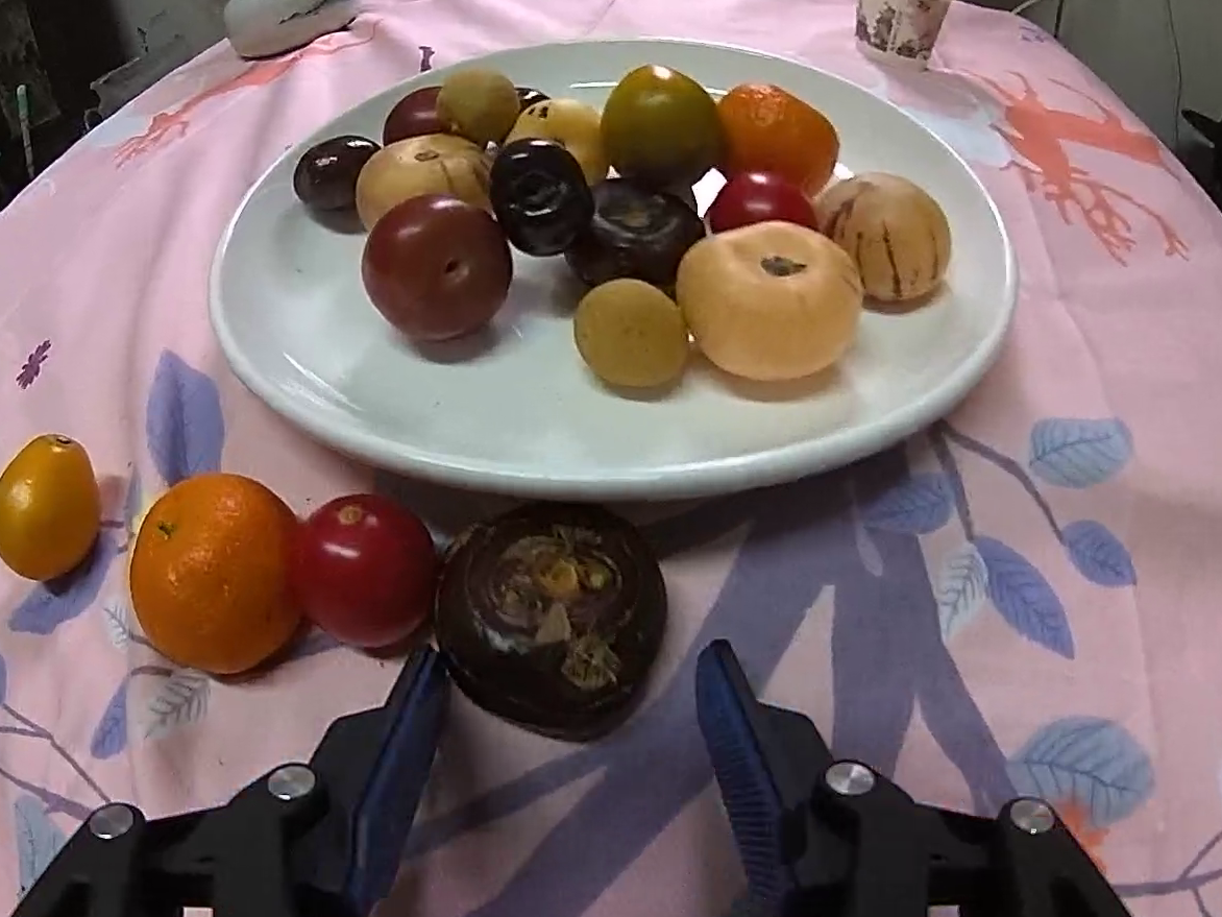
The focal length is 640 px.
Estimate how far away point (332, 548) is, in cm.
11.8
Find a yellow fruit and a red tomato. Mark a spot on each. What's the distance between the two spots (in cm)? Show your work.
Yellow fruit: at (44, 508), depth ≈ 13.3 cm
Red tomato: at (362, 571), depth ≈ 11.6 cm
Gap across the image ≈ 10.8 cm
Depth gap = 13.3 - 11.6 = 1.7 cm
Straight-line distance = √(gap across the image² + depth gap²) = √(10.8² + 1.7²) = 10.9 cm
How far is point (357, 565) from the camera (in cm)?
11.6
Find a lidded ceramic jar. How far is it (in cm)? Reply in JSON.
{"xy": [289, 7], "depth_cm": 40.1}
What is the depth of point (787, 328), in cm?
13.8
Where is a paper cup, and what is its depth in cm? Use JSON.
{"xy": [904, 2], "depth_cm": 26.4}
